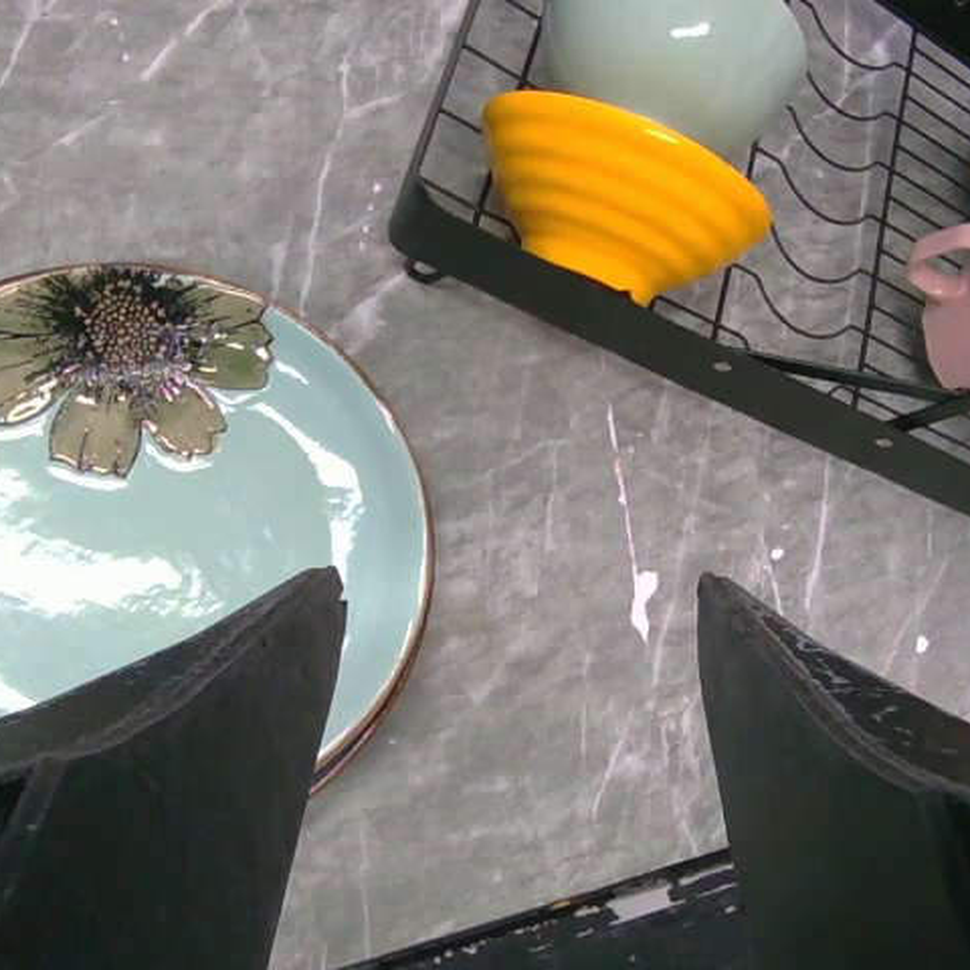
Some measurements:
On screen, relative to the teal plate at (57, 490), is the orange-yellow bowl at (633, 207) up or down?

Up.

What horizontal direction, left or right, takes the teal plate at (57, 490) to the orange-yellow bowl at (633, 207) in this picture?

Right.

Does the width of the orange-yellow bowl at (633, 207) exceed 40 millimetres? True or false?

True.

